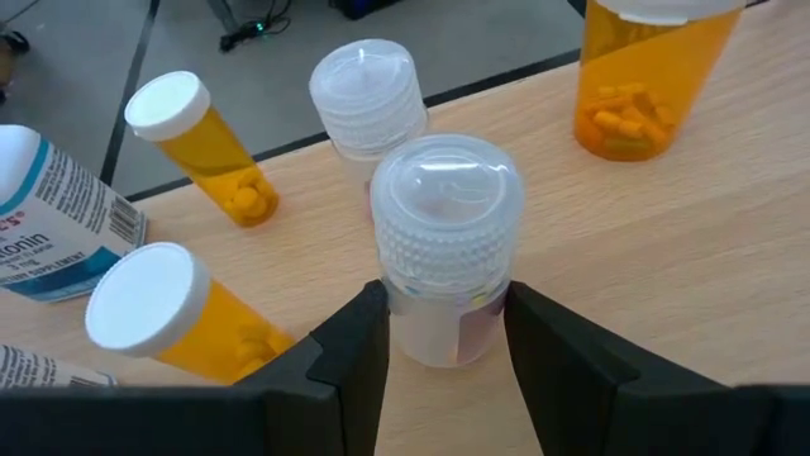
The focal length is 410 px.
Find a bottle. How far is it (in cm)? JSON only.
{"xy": [172, 118], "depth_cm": 12.4}
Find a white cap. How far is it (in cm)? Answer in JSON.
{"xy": [149, 293], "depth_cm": 8.8}
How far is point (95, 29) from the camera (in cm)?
260.3
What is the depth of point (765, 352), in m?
0.110
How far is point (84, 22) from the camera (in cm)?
269.0
